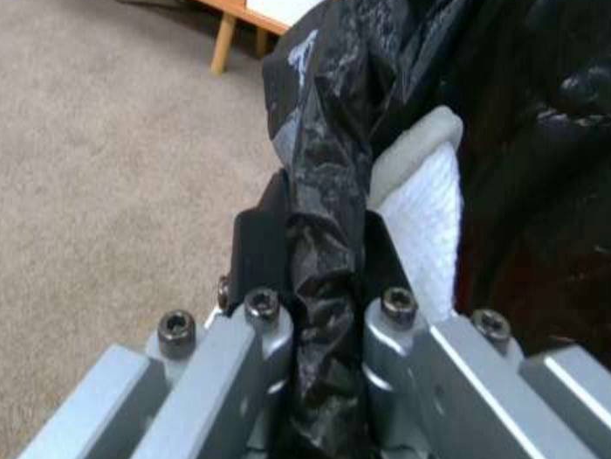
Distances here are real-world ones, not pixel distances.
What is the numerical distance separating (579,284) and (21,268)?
62.9cm

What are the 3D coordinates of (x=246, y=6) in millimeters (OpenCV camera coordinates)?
(-136, -381, 946)

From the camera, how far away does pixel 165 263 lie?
629mm

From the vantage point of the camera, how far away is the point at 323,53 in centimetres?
12.2

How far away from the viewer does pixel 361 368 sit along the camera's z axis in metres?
0.101

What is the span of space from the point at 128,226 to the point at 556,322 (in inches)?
23.79

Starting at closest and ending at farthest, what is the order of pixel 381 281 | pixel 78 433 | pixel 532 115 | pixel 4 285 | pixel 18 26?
1. pixel 78 433
2. pixel 381 281
3. pixel 532 115
4. pixel 4 285
5. pixel 18 26

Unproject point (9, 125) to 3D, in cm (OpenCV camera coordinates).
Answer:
(-56.9, -14.9, 75.3)

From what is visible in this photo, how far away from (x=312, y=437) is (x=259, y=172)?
0.758 metres

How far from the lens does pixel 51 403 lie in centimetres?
45.7

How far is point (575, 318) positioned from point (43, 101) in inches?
37.03

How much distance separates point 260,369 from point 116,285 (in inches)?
21.87

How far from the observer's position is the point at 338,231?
0.108 m

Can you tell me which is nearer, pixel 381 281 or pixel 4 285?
pixel 381 281

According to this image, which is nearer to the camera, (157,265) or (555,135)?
(555,135)

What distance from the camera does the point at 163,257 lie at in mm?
636

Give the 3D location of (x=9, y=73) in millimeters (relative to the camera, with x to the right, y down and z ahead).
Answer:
(-656, -257, 863)

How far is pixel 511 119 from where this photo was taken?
18.8cm

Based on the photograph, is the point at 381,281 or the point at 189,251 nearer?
the point at 381,281

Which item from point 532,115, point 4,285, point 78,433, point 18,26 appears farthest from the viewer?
point 18,26

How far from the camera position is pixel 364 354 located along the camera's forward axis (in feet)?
0.330

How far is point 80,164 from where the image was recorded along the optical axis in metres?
0.728
